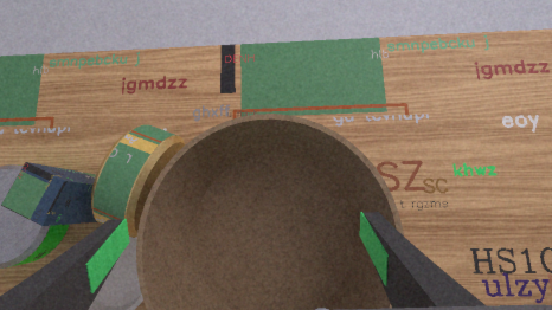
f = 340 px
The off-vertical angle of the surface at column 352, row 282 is 14°.
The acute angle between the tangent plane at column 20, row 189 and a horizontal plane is 0°.
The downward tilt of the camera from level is 81°.
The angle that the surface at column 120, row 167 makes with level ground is 6°.
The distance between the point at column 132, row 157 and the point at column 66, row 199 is 4.9 cm.
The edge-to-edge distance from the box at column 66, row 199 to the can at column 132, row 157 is 0.6 cm.
